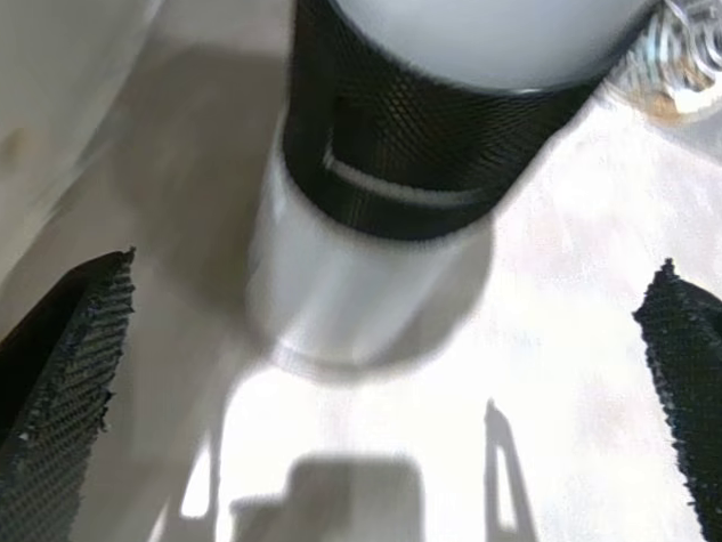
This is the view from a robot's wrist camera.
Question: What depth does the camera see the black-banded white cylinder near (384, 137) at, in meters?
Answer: 0.11

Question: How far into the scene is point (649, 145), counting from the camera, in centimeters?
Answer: 33

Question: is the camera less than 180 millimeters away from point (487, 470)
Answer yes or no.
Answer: no

